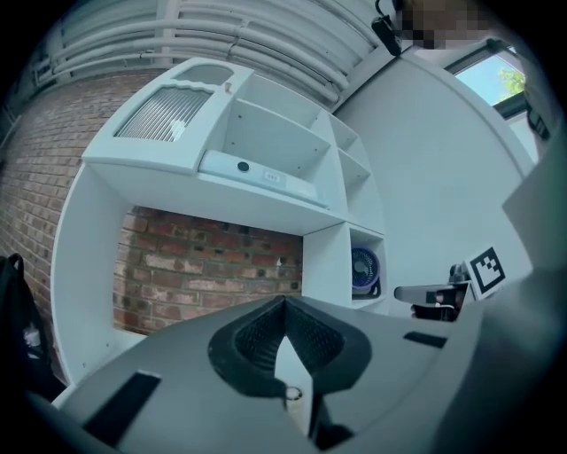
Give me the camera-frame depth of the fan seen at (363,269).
Maybe 42.4 cm.
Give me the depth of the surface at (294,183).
Maybe 33.2 cm.
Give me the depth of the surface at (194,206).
Maybe 34.6 cm.
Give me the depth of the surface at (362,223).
Maybe 44.6 cm.
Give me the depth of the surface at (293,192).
Maybe 32.0 cm.
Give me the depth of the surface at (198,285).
Maybe 43.6 cm.
